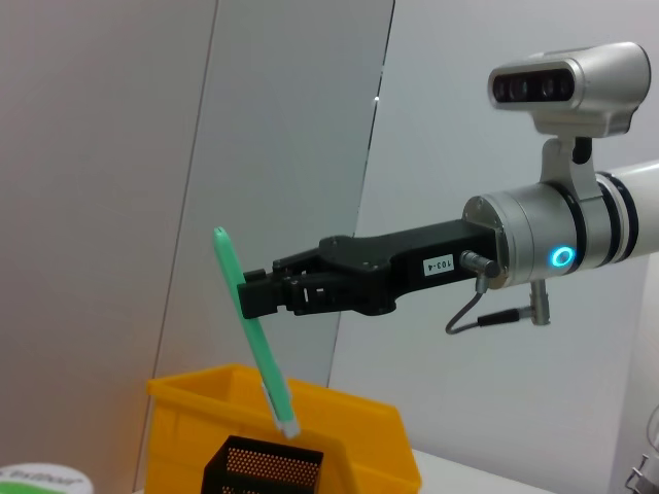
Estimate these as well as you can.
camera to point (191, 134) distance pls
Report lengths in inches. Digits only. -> 23.2
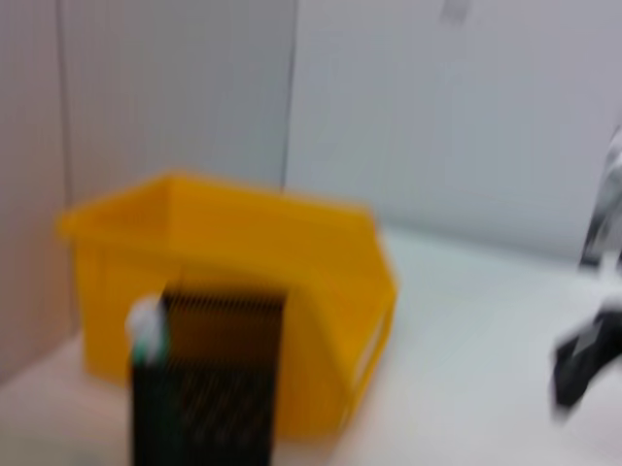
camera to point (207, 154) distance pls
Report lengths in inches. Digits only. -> 25.5
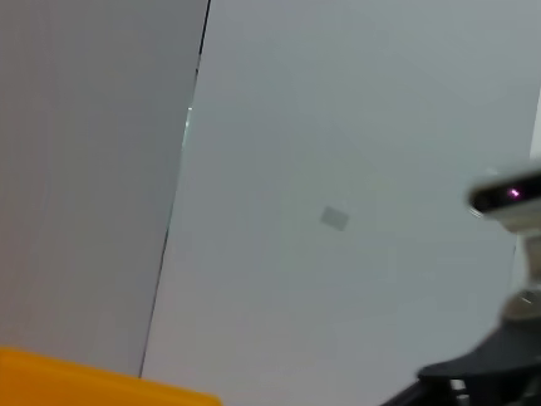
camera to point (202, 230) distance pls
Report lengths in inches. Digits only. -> 36.1
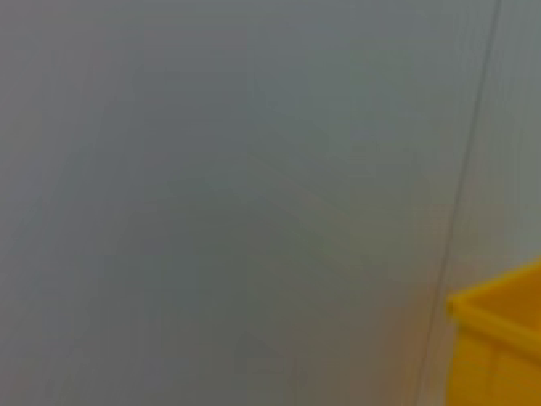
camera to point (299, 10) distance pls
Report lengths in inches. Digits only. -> 16.8
